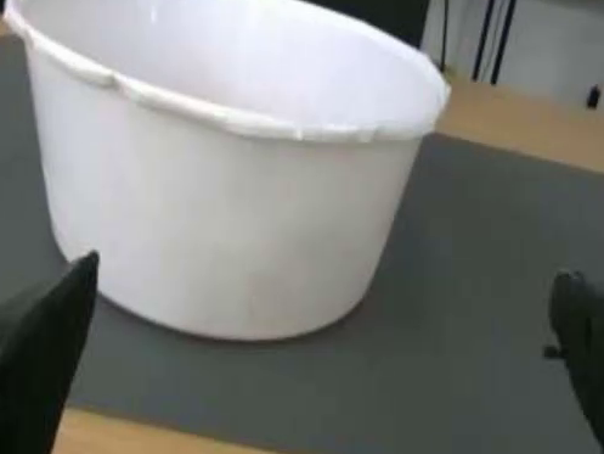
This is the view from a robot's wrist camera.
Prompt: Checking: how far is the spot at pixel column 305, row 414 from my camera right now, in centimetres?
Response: About 25.8 cm.

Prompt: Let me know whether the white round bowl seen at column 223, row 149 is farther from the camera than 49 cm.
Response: Nope

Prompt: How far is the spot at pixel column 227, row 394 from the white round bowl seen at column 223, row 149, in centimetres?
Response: Close to 8.2 cm.

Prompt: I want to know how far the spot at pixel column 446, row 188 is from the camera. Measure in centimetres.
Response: About 49.9 cm from the camera.

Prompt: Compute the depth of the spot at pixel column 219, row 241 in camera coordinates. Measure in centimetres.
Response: Its depth is about 25.4 cm.

